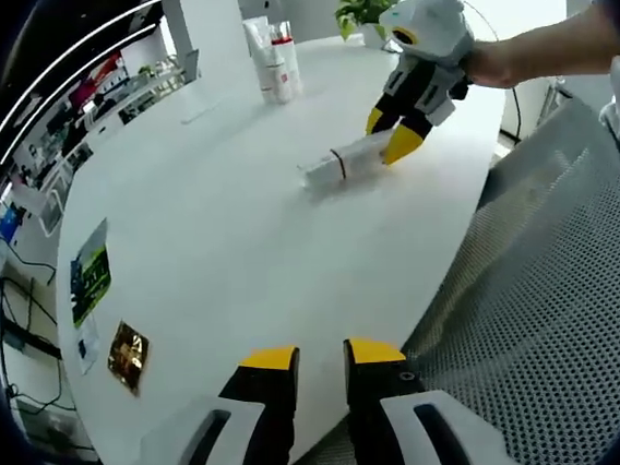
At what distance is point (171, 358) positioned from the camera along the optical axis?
14.9 cm

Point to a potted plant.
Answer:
[362,1]

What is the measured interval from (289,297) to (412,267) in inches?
3.91

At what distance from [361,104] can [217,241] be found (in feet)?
1.074

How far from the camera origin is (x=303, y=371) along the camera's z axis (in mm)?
138

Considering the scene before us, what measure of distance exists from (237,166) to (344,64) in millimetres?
531

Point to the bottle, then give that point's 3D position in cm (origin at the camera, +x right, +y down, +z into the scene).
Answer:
[335,166], at (2.5, -6.5, 22.1)

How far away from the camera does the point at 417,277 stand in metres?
0.165

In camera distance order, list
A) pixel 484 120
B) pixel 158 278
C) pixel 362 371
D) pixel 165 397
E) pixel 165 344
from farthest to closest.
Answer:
pixel 484 120, pixel 158 278, pixel 165 344, pixel 165 397, pixel 362 371

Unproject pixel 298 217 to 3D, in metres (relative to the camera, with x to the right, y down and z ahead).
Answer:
(-0.011, -0.014, 0.217)

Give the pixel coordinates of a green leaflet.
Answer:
(87, 285)

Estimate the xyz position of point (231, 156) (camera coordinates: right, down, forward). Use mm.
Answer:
(-111, -107, 302)

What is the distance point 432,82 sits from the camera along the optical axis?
16.4cm

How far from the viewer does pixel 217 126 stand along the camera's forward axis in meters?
0.383

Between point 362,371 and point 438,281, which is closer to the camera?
point 362,371

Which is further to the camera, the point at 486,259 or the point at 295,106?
the point at 295,106

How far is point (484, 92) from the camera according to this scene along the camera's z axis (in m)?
0.403

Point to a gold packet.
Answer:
[130, 357]

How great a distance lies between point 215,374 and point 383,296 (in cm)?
14.2

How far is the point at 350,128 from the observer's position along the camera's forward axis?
0.305 m

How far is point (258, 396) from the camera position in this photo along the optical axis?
6.4cm
